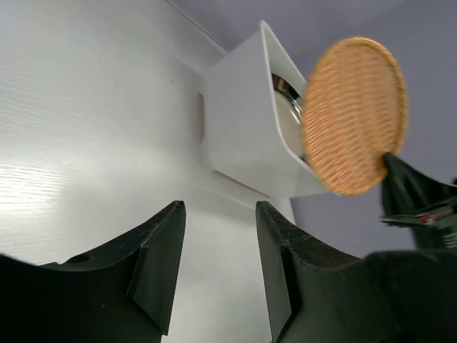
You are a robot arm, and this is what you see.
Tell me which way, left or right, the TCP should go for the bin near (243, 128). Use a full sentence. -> In the photo, the bin near (243, 128) is found to the right of the gripper.
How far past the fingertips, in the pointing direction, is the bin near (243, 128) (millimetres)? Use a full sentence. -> Along the tool axis, the bin near (243, 128) sits beyond the tool tip by 264 mm.
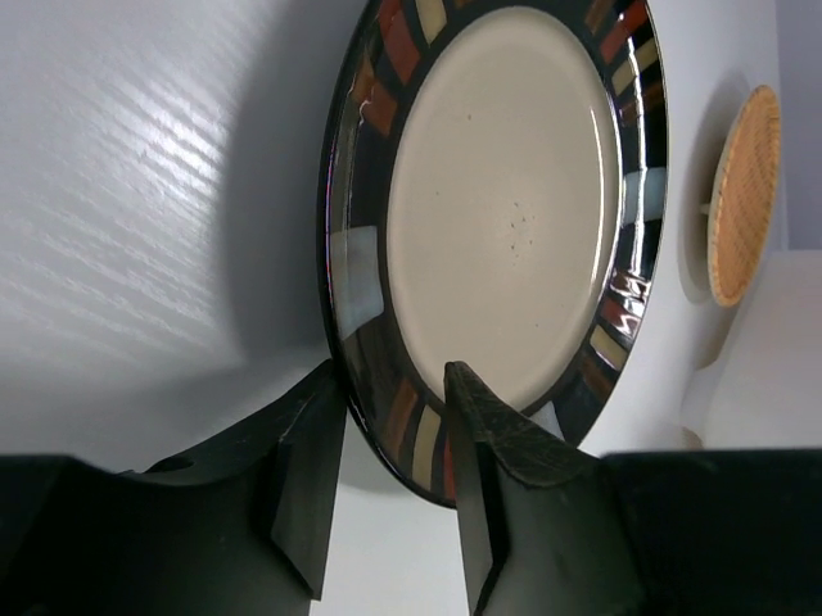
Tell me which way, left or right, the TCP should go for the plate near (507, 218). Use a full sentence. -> In the photo, the plate near (507, 218) is found to the right of the gripper.
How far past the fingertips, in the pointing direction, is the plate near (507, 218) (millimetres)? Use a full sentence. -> Along the tool axis, the plate near (507, 218) sits beyond the tool tip by 70 mm.
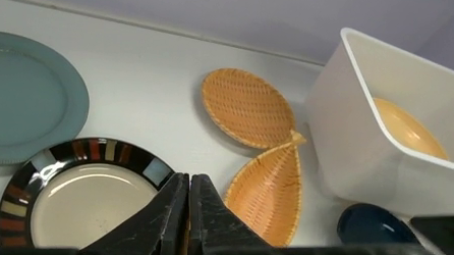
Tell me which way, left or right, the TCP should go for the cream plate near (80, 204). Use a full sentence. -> In the photo, the cream plate near (80, 204) is found to the left of the gripper.
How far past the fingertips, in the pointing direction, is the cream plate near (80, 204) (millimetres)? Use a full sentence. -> Along the tool axis, the cream plate near (80, 204) sits beyond the tool tip by 143 mm.
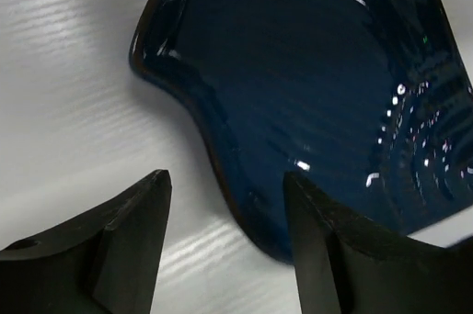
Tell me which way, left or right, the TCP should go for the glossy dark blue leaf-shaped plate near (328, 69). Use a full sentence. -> In the photo, the glossy dark blue leaf-shaped plate near (328, 69) is found to the right of the gripper.
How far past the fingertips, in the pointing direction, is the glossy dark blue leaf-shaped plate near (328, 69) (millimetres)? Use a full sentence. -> Along the tool axis, the glossy dark blue leaf-shaped plate near (328, 69) sits beyond the tool tip by 62 mm.
